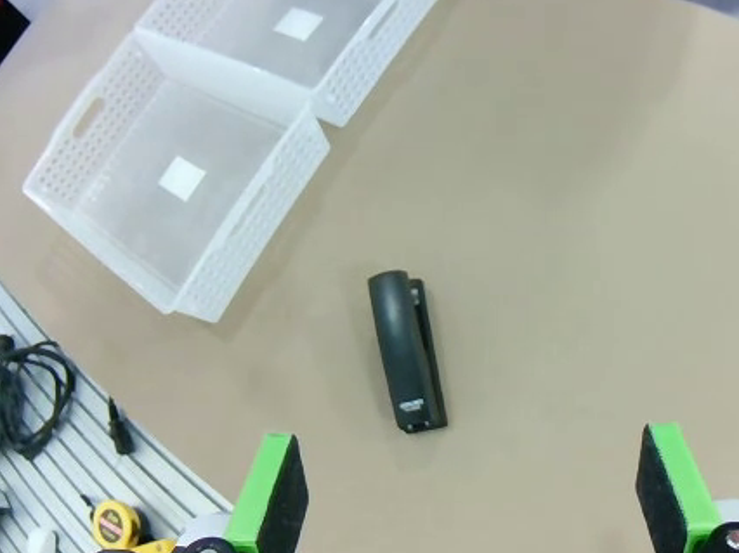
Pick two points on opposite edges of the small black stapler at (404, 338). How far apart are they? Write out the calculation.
Physical span ≈ 11.6 cm
Edges: (393, 272), (421, 430)
Span in the image = √((421 - 393)² + (430 - 272)²) = 160 px
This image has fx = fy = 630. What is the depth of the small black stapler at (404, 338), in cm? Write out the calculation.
Distance = focal length · physical span / span in the image = 630 · 11.6 / 160 = 45.7 cm
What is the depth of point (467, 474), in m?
0.443
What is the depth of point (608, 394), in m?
0.442
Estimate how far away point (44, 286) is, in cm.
59.6
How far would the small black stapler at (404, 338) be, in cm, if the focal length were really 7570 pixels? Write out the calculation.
Distance = focal length · physical span / span in the image = 7570 · 11.6 / 160 = 548.8 cm
